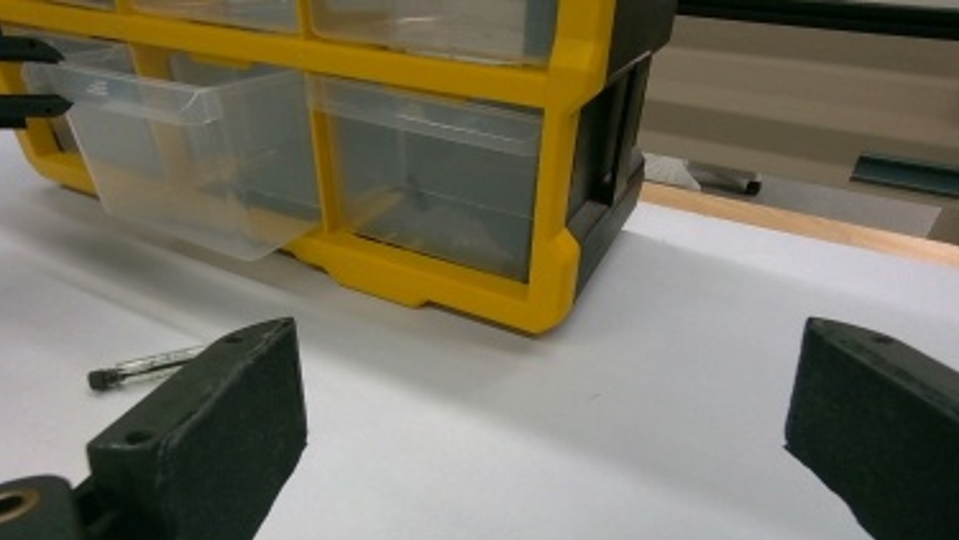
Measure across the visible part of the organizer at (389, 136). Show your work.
Physical size ≈ 40.5 cm
Edge pixels: (34, 166), (643, 166)
Size in pixels = 643 − 34 = 609 px
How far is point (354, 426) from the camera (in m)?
0.218
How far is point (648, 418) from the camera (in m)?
0.226
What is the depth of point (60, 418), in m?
0.215
